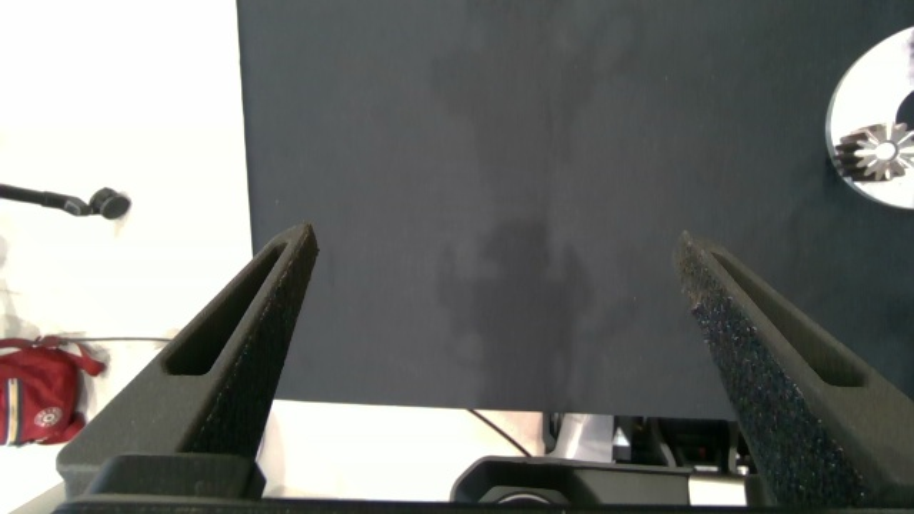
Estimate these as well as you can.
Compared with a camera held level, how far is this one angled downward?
about 81 degrees

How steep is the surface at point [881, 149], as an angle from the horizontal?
about 59 degrees

